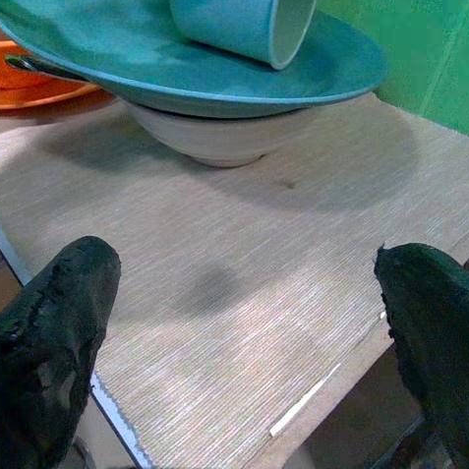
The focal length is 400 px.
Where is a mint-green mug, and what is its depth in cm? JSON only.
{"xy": [264, 29], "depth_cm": 23.0}
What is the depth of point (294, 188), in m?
0.266
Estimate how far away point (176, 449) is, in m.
0.152
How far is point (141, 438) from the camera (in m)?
0.155
